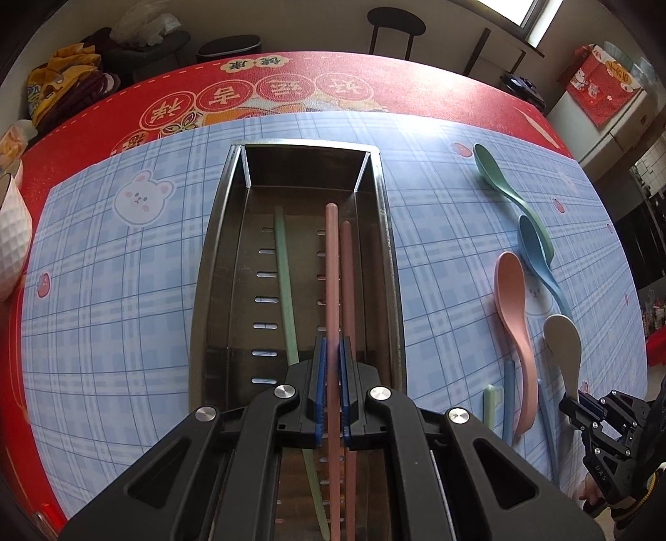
Operator: From where this photo was taken, how far away is the white bear seen at (x=141, y=195)?
Robot: 16.4 centimeters
Operator: Kindly provide the distance between the blue plaid mat seen at (x=124, y=291) and the white bear seen at (x=141, y=195).
Robot: 8.4 centimeters
Operator: Note to self: check how much farther the point at (x=463, y=123) is from the camera than the blue plaid mat seen at (x=124, y=291).
Robot: 12.8 centimeters
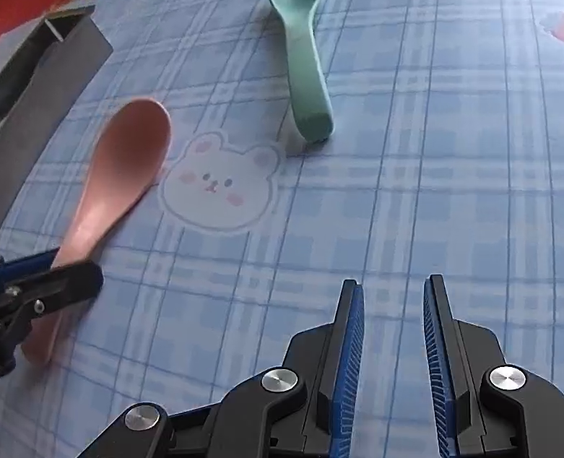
Operator: From where this photo was taken, how far away is the point at (x=191, y=27)?
Robot: 28.3 centimeters
Operator: Kindly provide the distance between the green spoon seen at (x=300, y=35) and the pink spoon seen at (x=123, y=158).
Robot: 10.9 centimeters
Operator: Note to self: check how much farther the pink spoon seen at (x=123, y=158) is from the camera than the point at (x=331, y=271).
Robot: 5.6 centimeters
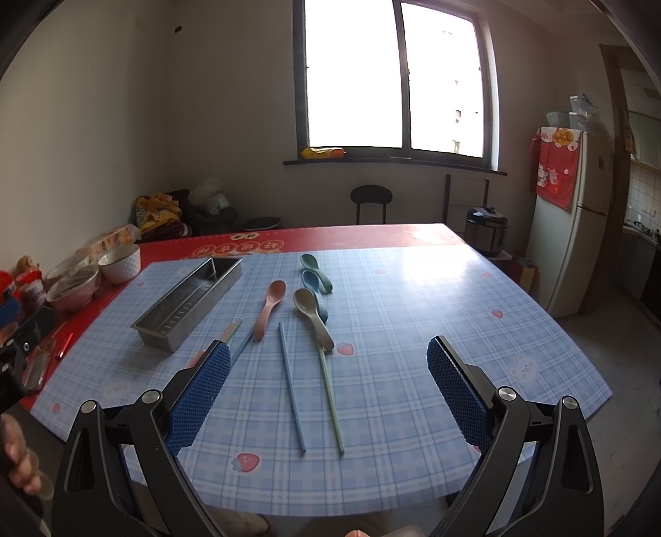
Operator: From where this photo was taken, how far away is the pink spoon seen at (x=271, y=304)?
Robot: 44.5 centimeters
Operator: Kindly provide the distance between the blue chopstick seen at (x=291, y=384) and the pink spoon seen at (x=271, y=304).
Robot: 17.8 centimeters
Operator: Note to self: check how much farther the blue plaid tablecloth seen at (x=434, y=314) is from the camera than the blue chopstick seen at (x=291, y=384).
Robot: 11.7 centimeters
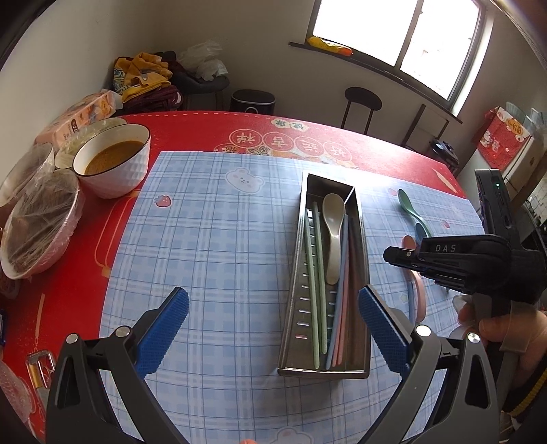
Operator: From where this photo was taken, how far away is the red tablecloth seen at (x=205, y=126)?
Robot: 43.9 centimeters
Operator: Kindly provide the distance between the bin seen at (x=253, y=101) and the red tablecloth seen at (x=205, y=126).
Robot: 62.7 centimeters
